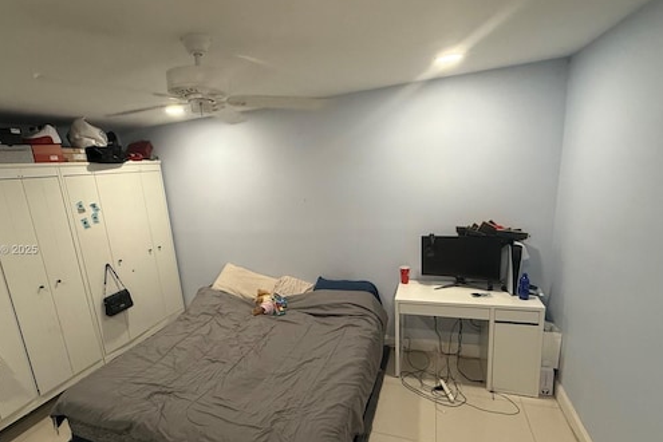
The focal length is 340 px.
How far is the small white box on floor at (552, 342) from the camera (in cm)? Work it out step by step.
Endpoints: (552, 322), (549, 367)
True size ≈ 31.8 cm
Size in pixels = √((552 − 549)² + (367 − 322)²) = 45 px
Depth = focal length × true size ÷ size in pixels = 340 × 31.8 ÷ 45 = 240.3 cm
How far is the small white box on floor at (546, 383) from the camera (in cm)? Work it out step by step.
Endpoints: (548, 367), (546, 396)
True size ≈ 21.4 cm
Size in pixels = √((548 − 546)² + (396 − 367)²) = 29 px
Depth = focal length × true size ÷ size in pixels = 340 × 21.4 ÷ 29 = 250.9 cm
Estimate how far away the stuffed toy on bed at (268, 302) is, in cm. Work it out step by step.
Endpoints: (255, 303), (287, 303)
True size ≈ 29.9 cm
Size in pixels = 287 − 255 = 32 px
Depth = focal length × true size ÷ size in pixels = 340 × 29.9 ÷ 32 = 317.7 cm
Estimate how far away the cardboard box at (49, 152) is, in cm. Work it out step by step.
Endpoints: (32, 154), (64, 153)
True size ≈ 25.4 cm
Size in pixels = √((64 − 32)² + (154 − 153)²) = 32 px
Depth = focal length × true size ÷ size in pixels = 340 × 25.4 ÷ 32 = 269.9 cm
